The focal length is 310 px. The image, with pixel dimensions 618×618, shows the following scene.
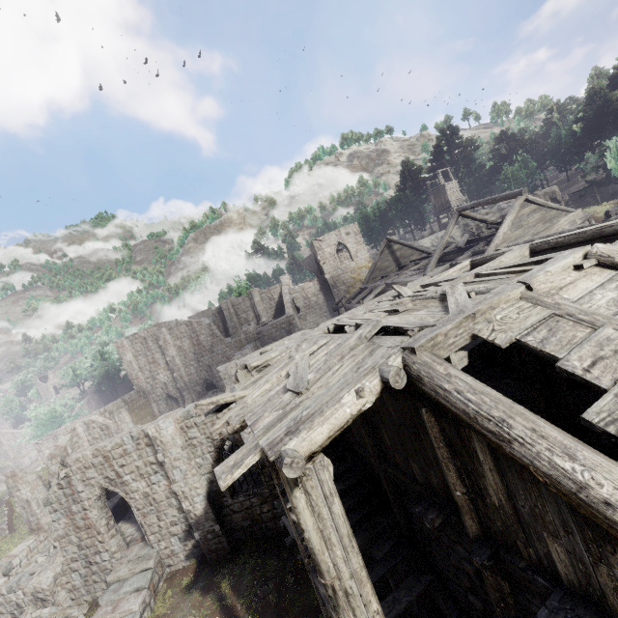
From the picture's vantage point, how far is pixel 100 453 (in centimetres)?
1534

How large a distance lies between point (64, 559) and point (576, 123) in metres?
73.4

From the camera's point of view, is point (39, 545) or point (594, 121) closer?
point (39, 545)

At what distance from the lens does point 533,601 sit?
432cm

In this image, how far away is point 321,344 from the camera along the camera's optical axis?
7152 mm

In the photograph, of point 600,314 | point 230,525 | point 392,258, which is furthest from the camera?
point 392,258

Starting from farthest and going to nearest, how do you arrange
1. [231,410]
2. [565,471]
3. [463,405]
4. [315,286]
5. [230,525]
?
[315,286] → [230,525] → [231,410] → [463,405] → [565,471]

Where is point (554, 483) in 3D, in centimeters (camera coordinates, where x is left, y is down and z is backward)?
(-247, 175, -311)

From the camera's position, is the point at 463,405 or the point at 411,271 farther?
the point at 411,271

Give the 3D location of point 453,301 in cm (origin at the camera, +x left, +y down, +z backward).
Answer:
(-276, -14, -592)

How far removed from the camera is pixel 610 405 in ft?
11.6

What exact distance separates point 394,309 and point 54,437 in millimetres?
53982

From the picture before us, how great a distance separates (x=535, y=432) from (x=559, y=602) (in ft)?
7.10

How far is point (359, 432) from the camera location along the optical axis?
25.6ft

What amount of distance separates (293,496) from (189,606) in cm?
1279

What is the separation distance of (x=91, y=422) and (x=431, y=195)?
5366cm

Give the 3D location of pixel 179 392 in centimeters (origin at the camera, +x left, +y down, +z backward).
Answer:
(1507, 969, -3584)

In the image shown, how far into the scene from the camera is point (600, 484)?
2855mm

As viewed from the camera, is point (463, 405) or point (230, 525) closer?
point (463, 405)

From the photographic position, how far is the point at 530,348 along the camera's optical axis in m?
4.60

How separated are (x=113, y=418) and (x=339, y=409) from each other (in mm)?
33346

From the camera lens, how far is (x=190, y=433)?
49.3 feet

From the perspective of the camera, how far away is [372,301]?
12.2m
